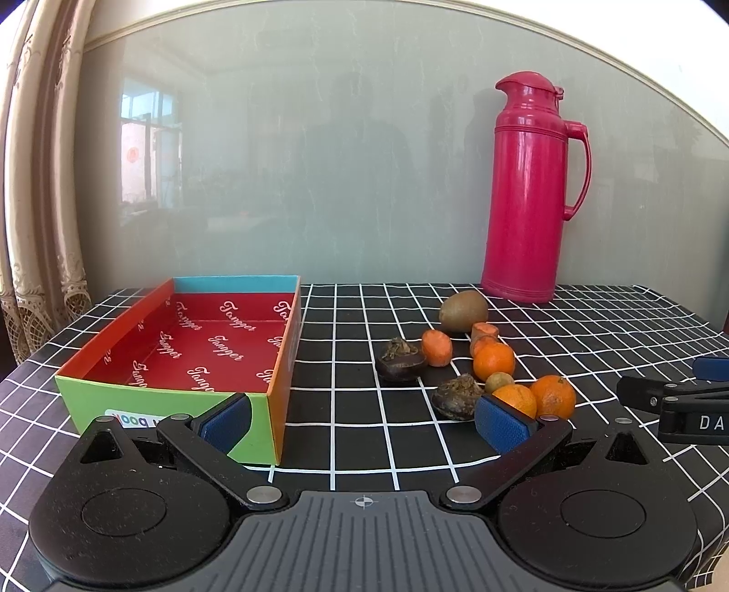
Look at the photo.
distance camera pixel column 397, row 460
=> About 21.3 centimetres from the camera.
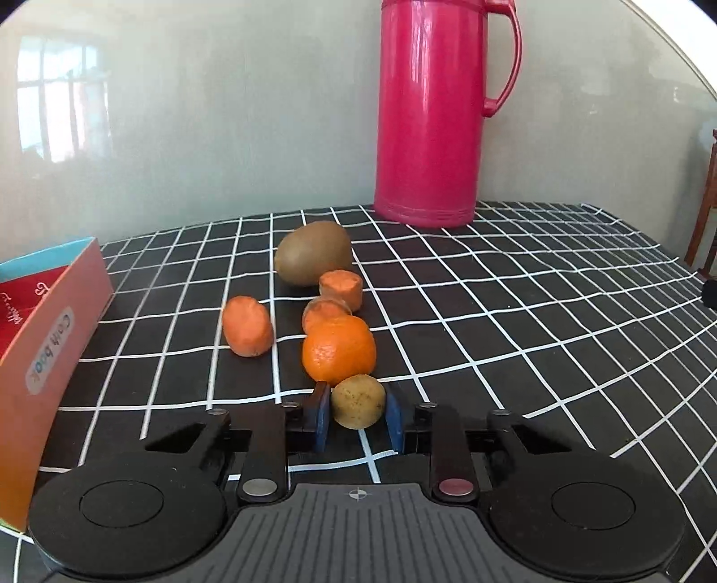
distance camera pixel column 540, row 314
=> About 24.1 centimetres from the camera.
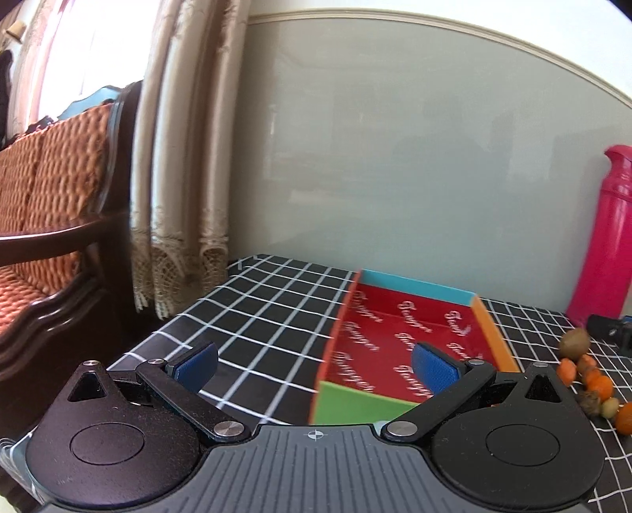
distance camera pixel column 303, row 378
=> About 26.4 centimetres from the camera.
